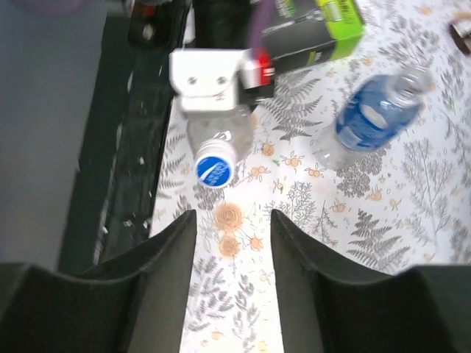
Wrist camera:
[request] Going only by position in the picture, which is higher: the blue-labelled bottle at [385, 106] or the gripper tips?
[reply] the blue-labelled bottle at [385, 106]
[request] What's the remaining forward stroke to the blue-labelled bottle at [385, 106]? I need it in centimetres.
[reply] 13.8
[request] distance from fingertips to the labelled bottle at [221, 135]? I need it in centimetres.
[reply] 9.0
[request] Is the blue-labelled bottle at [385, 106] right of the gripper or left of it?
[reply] right
